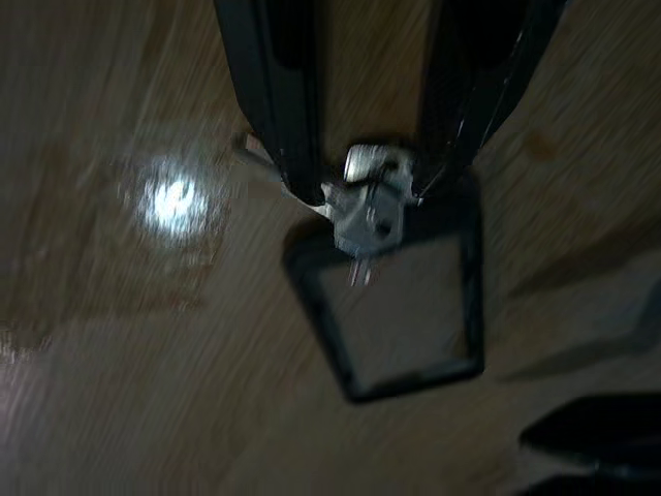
The camera's distance to pixel 285,289 is greater than its distance to pixel 56,100 by 0.053 metres.
Pixel 16,159 lies at a distance from pixel 56,100 of about 0.021 metres.
Of pixel 499,327 and pixel 25,196, the one in front from the camera's view is pixel 25,196.
Pixel 527,116 lies at roughly 0.124 metres from the camera.
Pixel 183,280 is at a depth of 0.143 metres.
As the crow flies, pixel 183,280 to pixel 285,289 is 0.036 metres.
